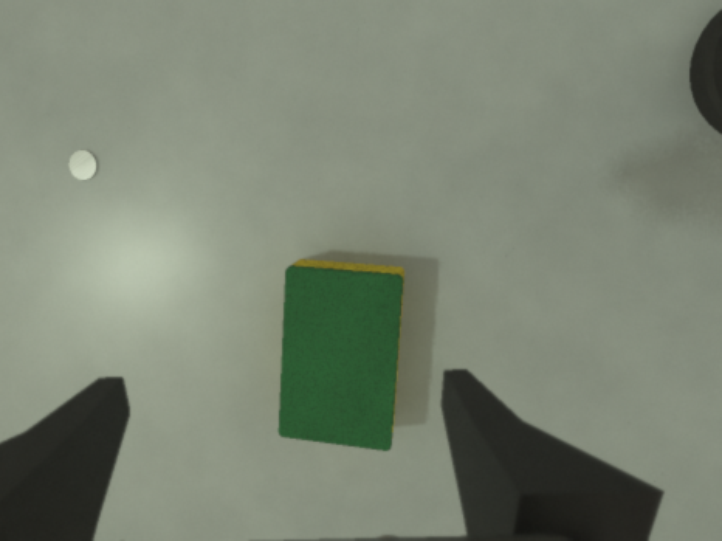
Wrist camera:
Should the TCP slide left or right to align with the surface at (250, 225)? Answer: Hmm, left.
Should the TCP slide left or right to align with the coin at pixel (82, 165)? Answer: Hmm, left.
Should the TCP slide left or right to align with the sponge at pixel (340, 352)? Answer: Hmm, right.
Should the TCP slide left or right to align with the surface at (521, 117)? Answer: Hmm, right.
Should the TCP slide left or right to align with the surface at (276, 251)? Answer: Hmm, left.
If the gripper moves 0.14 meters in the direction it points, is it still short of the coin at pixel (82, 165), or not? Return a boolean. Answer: True
